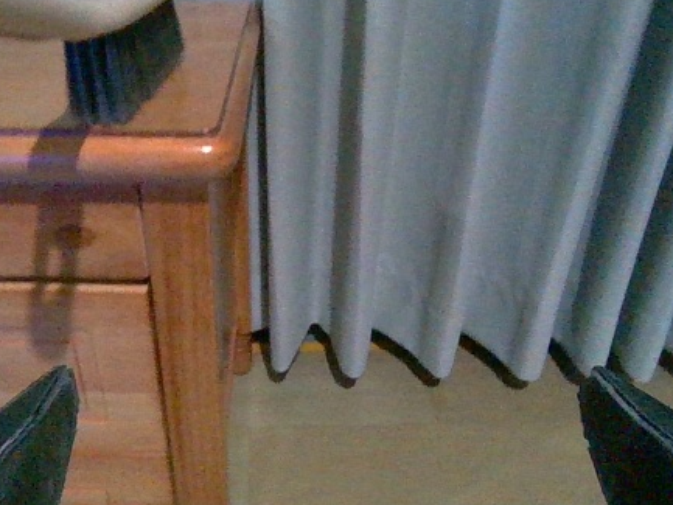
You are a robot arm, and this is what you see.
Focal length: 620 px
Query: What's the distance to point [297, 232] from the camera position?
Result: 796 mm from the camera.
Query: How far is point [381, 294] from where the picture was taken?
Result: Roughly 887 mm from the viewpoint.
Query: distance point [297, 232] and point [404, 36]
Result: 268 mm
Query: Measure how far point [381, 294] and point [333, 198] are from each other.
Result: approx 170 mm
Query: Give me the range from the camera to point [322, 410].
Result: 920 mm from the camera.
